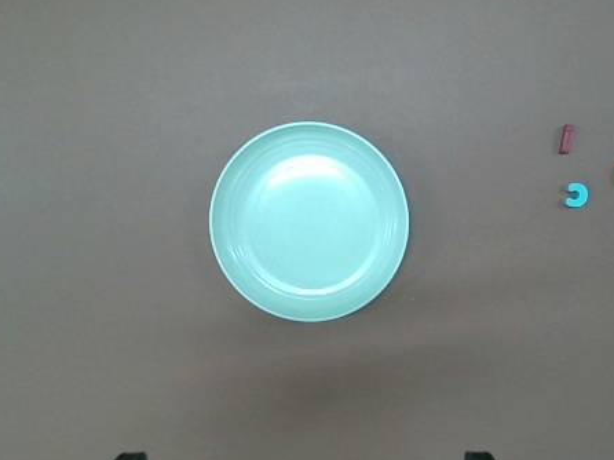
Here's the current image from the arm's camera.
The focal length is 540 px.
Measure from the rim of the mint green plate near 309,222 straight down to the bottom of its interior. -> 2.0 cm
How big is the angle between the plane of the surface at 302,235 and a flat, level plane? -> 1 deg
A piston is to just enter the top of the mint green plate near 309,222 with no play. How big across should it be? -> 18.6 cm
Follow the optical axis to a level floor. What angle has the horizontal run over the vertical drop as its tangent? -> 6 deg
